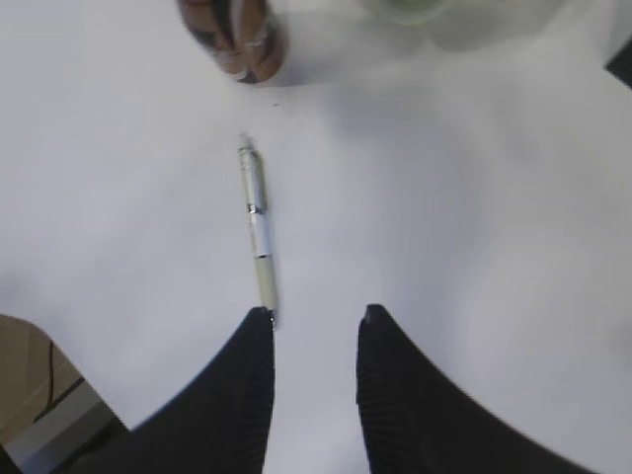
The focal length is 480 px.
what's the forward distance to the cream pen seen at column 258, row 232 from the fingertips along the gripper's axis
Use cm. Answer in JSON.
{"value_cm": 23.1}
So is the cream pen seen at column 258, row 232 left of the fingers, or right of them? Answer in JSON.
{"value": "left"}
